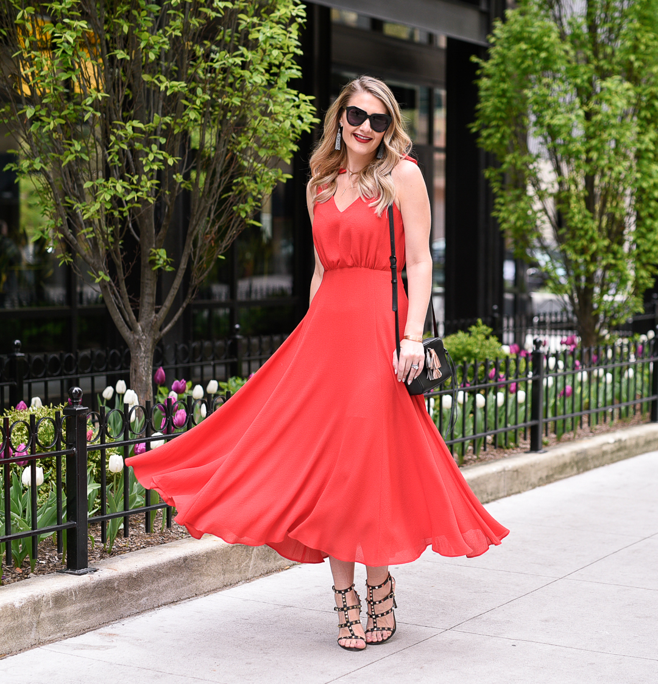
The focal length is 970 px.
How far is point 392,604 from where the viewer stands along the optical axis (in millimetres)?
3771

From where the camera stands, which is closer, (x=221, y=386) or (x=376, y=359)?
(x=376, y=359)

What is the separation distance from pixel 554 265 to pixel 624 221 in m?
0.79

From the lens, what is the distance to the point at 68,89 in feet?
18.2

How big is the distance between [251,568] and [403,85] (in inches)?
415

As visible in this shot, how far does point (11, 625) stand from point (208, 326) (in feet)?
25.0

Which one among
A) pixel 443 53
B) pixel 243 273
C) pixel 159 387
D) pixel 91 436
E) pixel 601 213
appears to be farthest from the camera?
pixel 443 53

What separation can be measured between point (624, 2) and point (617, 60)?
942 millimetres

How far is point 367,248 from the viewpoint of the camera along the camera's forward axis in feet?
11.9

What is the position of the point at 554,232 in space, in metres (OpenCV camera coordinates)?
(2.30, -1.12, 9.92)

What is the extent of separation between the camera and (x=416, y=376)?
11.7ft

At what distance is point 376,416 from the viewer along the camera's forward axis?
3.52m

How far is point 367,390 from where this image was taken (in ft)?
11.6

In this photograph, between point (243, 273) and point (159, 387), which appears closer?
point (159, 387)

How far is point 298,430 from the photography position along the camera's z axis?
12.0 ft

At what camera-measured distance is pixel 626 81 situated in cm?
950

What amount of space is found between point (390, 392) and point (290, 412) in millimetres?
392

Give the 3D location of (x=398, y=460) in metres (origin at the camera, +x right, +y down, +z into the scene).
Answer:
(0.25, 0.43, 3.57)

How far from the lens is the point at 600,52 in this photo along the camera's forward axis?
9383 mm

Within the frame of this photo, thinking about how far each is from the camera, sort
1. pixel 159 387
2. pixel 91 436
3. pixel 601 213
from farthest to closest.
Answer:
pixel 601 213 > pixel 159 387 > pixel 91 436

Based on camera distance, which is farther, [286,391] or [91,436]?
[91,436]

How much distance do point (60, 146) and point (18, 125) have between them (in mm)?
254

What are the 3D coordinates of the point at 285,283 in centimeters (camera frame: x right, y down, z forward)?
(-54, -73, 1218)
